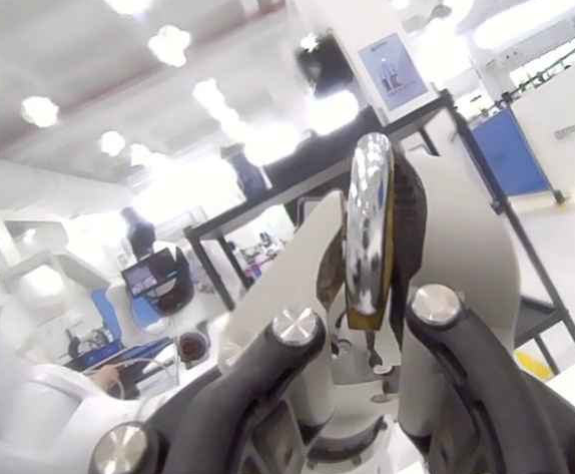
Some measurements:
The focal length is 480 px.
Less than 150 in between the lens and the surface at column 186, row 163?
no
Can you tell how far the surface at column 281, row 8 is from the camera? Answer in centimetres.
approx. 502.5 cm
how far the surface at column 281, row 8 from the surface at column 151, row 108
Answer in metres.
approx. 1.978 m
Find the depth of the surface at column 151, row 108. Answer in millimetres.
approx. 5948 mm
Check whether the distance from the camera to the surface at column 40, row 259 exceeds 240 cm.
yes
